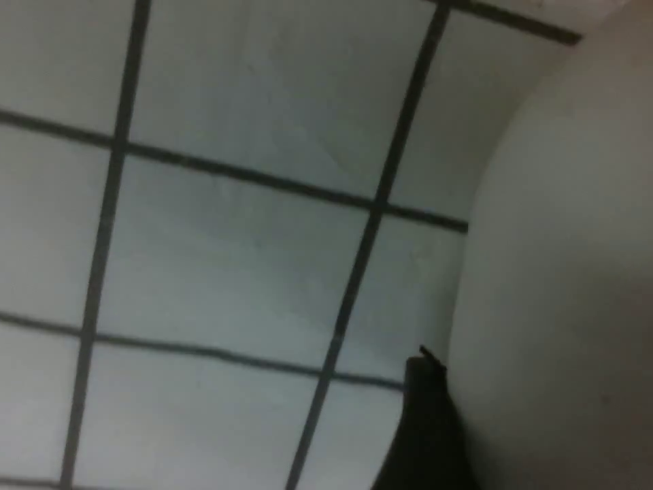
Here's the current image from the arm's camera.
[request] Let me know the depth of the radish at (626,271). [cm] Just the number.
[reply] 8.0
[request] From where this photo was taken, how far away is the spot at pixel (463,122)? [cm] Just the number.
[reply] 11.8
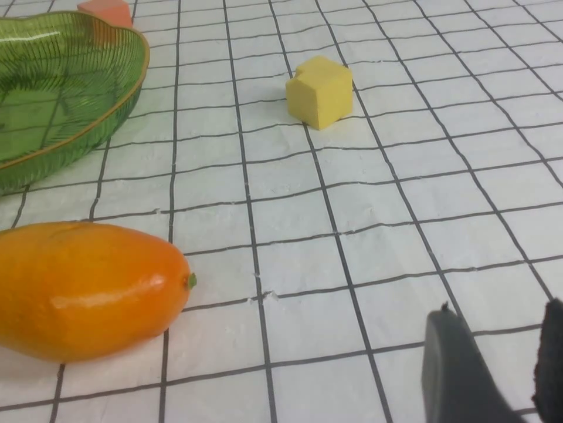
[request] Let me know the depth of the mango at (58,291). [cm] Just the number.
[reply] 21.5
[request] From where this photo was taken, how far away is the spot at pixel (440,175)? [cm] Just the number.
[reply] 33.6
